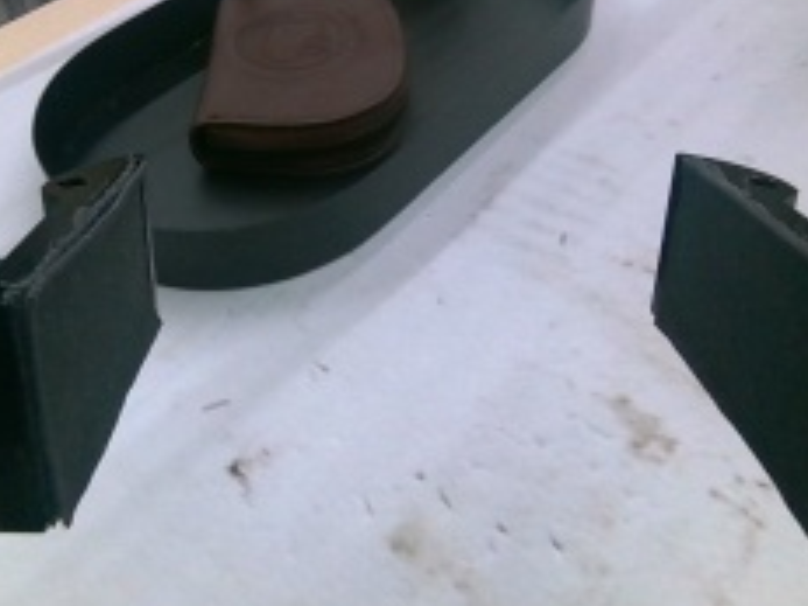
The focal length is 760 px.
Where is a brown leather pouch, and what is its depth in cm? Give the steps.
Location: (299, 110)
Edges: (208, 80), (404, 80)
Size in the image = 404 - 208 = 196 px
Real size: about 8.0 cm
Depth = focal length * real size / size in the image = 760 * 8.0 / 196 = 31.0 cm
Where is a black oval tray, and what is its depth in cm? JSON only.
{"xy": [494, 19], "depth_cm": 38.3}
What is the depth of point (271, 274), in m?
0.265
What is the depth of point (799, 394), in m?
0.079
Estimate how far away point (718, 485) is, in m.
0.205
